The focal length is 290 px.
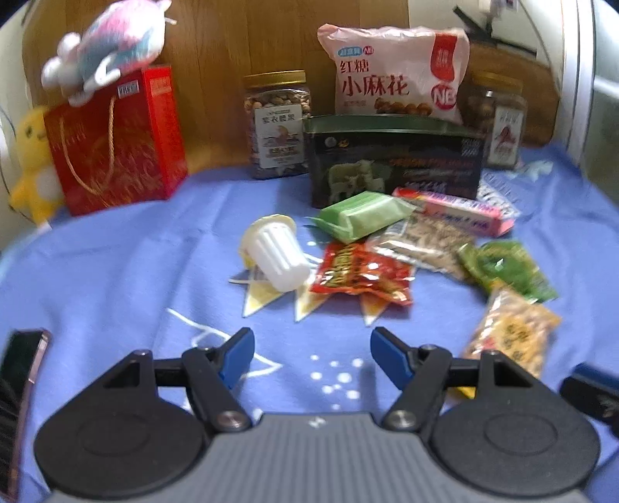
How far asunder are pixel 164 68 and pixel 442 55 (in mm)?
406

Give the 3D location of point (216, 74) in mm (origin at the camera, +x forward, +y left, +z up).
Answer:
(358, 157, 299)

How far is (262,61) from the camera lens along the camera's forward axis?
355 mm

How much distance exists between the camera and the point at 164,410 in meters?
0.058

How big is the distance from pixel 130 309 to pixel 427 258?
0.233m

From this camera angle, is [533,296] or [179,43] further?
[179,43]

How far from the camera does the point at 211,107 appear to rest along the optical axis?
391 millimetres

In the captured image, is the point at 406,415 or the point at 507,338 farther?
the point at 507,338

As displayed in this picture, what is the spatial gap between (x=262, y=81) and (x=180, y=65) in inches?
6.58

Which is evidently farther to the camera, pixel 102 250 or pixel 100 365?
pixel 102 250

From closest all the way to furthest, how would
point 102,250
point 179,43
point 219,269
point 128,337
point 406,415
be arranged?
point 406,415 < point 128,337 < point 219,269 < point 102,250 < point 179,43

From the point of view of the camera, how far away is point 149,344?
0.539ft

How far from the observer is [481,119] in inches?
13.90

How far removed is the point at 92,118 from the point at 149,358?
1.242ft

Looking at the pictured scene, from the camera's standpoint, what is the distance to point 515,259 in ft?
0.654

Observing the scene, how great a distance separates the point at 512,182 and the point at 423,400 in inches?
15.89

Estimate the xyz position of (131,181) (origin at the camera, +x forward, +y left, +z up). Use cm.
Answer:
(32.8, 25.7, 11.7)

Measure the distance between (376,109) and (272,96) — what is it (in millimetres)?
146

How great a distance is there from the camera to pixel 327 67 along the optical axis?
36.8 centimetres

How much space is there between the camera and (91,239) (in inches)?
10.61

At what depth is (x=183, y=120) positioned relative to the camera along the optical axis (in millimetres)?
393

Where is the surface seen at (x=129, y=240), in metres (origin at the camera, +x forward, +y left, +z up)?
(0.265, 0.204, 0.028)

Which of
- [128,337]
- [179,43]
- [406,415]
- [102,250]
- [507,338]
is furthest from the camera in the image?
[179,43]
